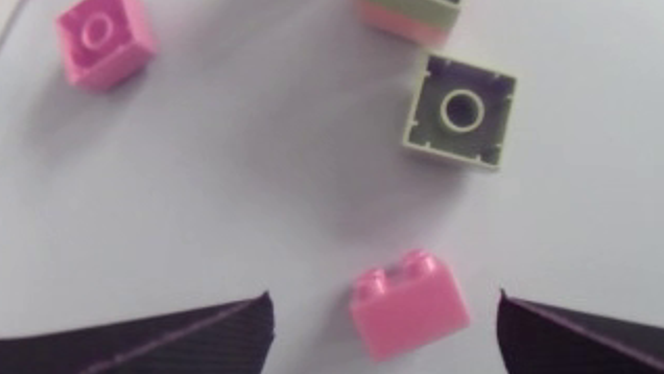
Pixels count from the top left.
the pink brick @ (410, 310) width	3.1 cm
